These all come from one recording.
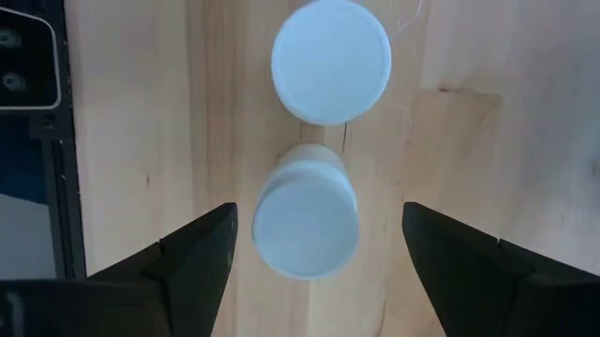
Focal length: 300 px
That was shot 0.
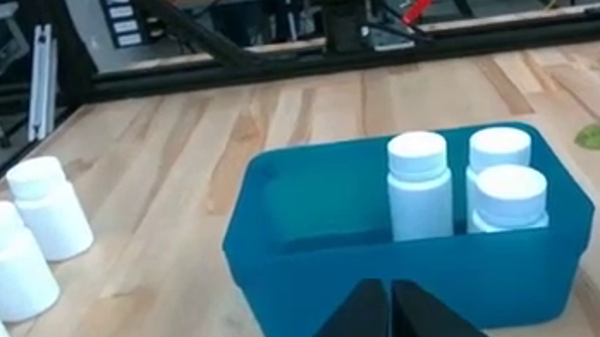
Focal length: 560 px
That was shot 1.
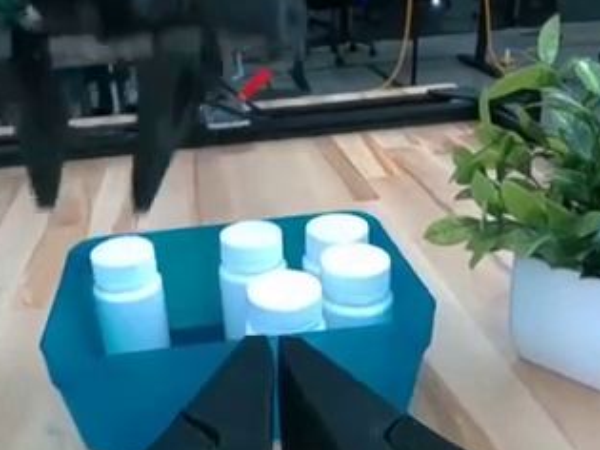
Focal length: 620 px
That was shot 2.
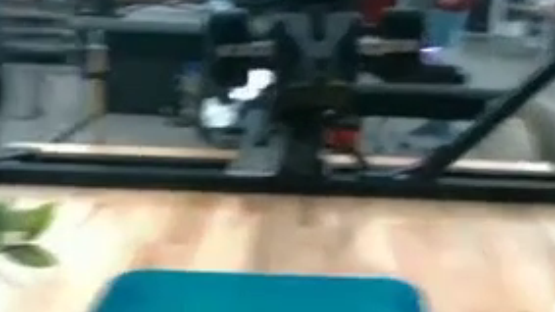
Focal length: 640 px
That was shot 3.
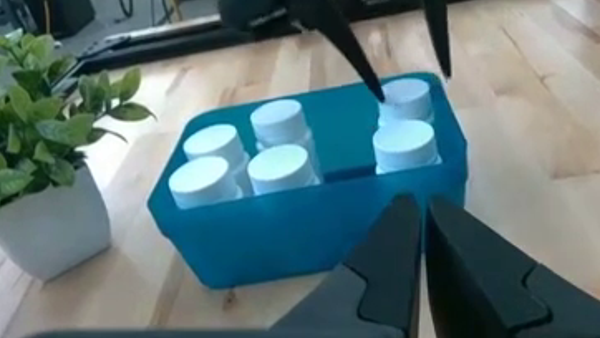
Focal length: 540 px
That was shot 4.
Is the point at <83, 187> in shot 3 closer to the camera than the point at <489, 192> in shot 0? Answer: no
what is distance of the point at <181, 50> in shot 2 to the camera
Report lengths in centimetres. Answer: 27.3 centimeters
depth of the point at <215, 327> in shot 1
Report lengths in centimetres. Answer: 33.7 centimeters
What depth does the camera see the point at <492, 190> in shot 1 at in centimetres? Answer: 28.5 centimeters
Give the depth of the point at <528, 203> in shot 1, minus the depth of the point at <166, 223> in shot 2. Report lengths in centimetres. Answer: -28.3 centimeters
